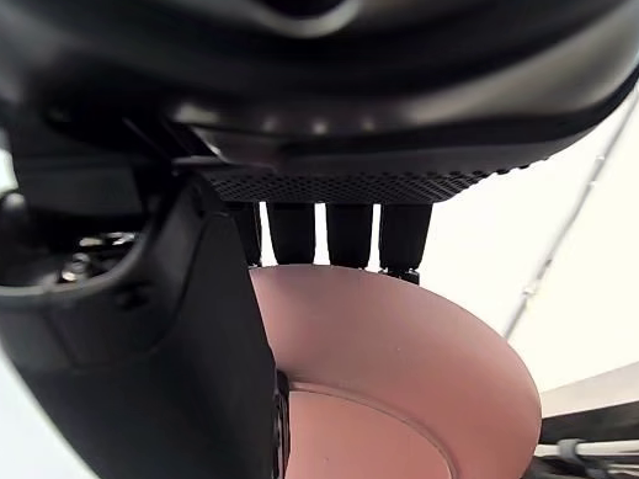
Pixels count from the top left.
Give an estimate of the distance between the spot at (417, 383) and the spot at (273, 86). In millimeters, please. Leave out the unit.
100

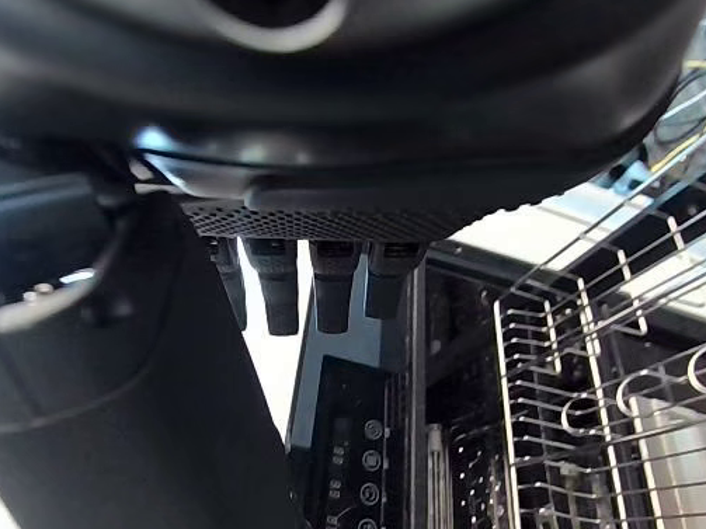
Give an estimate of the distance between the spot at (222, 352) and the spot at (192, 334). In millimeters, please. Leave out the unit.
7

